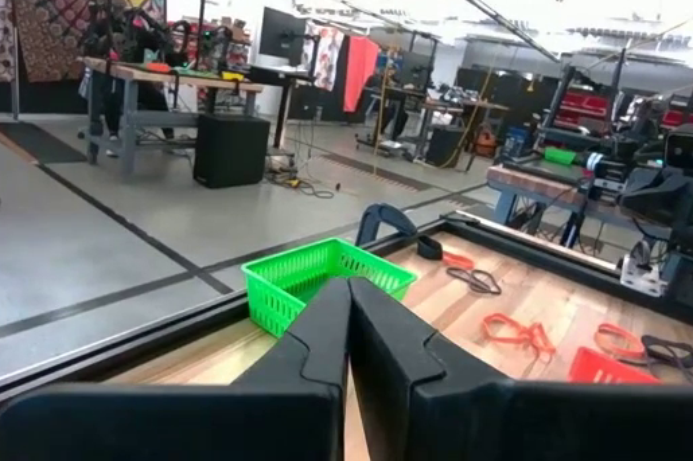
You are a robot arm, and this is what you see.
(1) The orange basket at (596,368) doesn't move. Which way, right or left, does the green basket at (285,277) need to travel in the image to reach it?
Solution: right
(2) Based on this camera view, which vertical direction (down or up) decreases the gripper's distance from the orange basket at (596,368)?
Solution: down
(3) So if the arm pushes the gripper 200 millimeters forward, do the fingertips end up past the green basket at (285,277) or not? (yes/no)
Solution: no
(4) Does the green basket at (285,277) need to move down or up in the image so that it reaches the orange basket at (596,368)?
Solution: down
